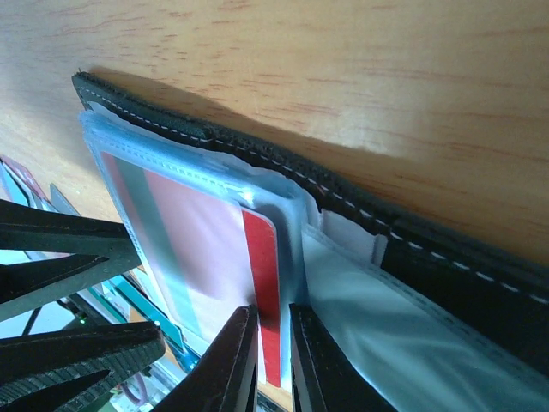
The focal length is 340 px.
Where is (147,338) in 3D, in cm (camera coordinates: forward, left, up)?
(9.4, 3.5, -3.8)

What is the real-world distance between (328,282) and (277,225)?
0.050 feet

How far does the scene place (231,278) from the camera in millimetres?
88

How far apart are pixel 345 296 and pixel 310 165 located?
0.026 m

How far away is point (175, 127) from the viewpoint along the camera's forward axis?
0.248 ft

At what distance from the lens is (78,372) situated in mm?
84

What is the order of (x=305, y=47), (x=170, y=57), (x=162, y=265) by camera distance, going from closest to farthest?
(x=305, y=47)
(x=170, y=57)
(x=162, y=265)

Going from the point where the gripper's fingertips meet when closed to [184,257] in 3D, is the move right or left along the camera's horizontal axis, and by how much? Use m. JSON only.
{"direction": "left", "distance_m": 0.026}

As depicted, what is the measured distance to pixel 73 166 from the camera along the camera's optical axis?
0.158 m

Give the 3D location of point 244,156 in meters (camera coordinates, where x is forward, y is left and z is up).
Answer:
(0.069, 0.006, 0.010)

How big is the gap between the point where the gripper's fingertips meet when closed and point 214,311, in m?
0.024

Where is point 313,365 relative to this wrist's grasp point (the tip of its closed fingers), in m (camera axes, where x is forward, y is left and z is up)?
(-0.032, -0.007, 0.003)

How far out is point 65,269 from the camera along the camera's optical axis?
0.123 metres

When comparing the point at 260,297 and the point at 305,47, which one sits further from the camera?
the point at 260,297

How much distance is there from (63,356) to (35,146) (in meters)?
0.143

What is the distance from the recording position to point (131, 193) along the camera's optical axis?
9.4 cm

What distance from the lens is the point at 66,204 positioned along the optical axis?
8.22 inches

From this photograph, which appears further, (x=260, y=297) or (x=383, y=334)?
(x=260, y=297)

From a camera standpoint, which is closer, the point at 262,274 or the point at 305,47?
the point at 305,47

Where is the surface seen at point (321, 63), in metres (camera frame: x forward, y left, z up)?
(0.051, -0.007, 0.021)

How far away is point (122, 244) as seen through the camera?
4.62 inches

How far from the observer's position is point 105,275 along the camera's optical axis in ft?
0.420

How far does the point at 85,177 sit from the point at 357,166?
0.465ft

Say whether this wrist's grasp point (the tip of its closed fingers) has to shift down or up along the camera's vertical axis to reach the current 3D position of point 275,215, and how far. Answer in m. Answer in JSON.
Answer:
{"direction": "up", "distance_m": 0.031}

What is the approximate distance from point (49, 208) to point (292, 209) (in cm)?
25.2

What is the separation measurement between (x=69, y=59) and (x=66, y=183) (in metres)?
0.102

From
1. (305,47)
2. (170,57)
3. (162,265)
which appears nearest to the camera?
(305,47)
